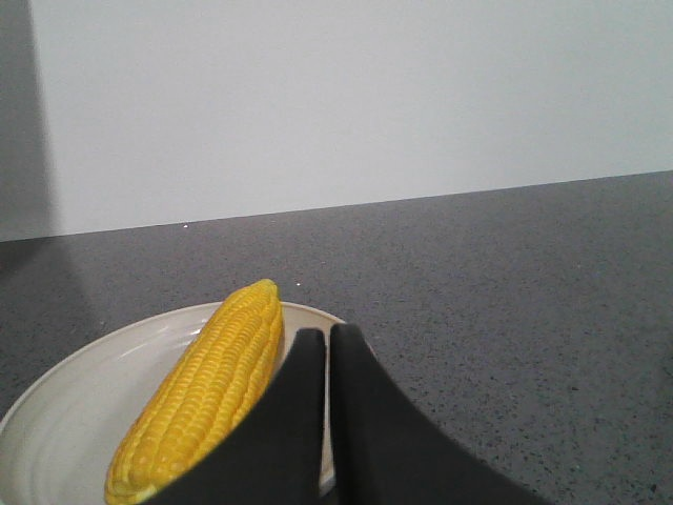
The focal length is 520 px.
Prompt: Report the depth value at the spot at (x=318, y=249). Reply in plain English.
Response: The scene depth at the spot at (x=318, y=249) is 496 millimetres.

Prompt: What depth does the camera see the spot at (x=610, y=416) at? Reply in plain English.
Response: The camera sees the spot at (x=610, y=416) at a depth of 259 millimetres.

Prompt: From this vantage point, how far off is the spot at (x=536, y=246)? Reply in plain English.
Response: From the lens, the spot at (x=536, y=246) is about 462 millimetres away.

Prompt: From this vantage point, how far off is the spot at (x=306, y=205)? Reply in plain English.
Response: The distance from the camera to the spot at (x=306, y=205) is 654 millimetres.

Prompt: What's the 3D distance the spot at (x=318, y=249) to the spot at (x=164, y=22)? Reply in plain English.
Response: The estimated distance from the spot at (x=164, y=22) to the spot at (x=318, y=249) is 310 millimetres.

Prompt: Compute the norm of the vector from the spot at (x=427, y=86) to the spot at (x=536, y=246). Reply in plain English.
Response: The distance separating the spot at (x=427, y=86) and the spot at (x=536, y=246) is roughly 251 millimetres.

Prompt: Where along the depth axis is the spot at (x=139, y=49), counting from the camera? Reply in plain English.
Response: In this image, the depth of the spot at (x=139, y=49) is roughly 583 millimetres.

